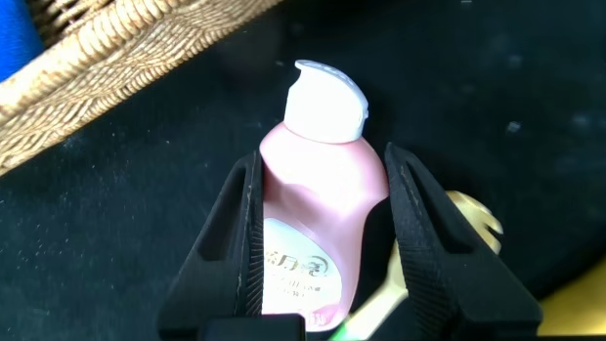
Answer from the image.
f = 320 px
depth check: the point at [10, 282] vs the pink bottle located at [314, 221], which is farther The point at [10, 282] is the more distant one.
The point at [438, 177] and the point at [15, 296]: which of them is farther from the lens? That's the point at [15, 296].
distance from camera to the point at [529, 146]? I'd estimate 14.2 cm.
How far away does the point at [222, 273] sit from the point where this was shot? Somewhere near 7.4 cm.
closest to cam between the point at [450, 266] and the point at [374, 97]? The closer one is the point at [450, 266].
